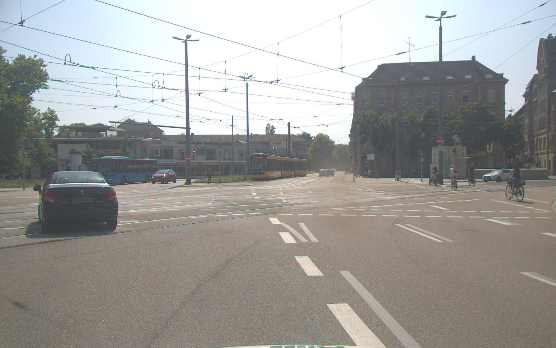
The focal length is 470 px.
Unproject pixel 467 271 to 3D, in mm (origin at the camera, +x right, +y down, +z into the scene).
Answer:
(2922, 1508, 7372)

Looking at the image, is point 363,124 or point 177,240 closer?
point 177,240

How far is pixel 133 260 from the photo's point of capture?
25.8ft

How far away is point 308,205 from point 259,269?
10.7m

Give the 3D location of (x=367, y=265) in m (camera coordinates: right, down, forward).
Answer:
(1.40, 1.47, 7.67)

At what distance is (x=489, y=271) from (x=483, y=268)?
0.22 m

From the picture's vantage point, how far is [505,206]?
18.9 m

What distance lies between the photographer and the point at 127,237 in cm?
1023

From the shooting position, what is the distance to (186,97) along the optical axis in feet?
151

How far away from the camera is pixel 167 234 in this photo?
35.2 feet

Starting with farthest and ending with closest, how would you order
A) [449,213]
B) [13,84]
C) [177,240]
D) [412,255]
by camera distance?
[13,84], [449,213], [177,240], [412,255]

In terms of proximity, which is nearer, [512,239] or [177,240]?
[177,240]

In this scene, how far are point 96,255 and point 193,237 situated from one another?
2.48 metres

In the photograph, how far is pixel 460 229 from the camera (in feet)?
40.4

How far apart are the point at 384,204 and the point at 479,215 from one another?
4.54 meters

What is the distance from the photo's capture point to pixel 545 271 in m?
7.41

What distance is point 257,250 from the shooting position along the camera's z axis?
28.8ft

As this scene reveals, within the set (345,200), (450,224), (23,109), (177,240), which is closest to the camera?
(177,240)

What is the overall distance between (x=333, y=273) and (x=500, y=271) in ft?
8.77

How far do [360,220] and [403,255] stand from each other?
17.3 ft

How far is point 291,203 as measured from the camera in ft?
65.1

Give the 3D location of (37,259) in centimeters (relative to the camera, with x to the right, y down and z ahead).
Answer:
(-410, 141, 783)

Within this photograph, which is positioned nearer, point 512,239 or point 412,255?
point 412,255
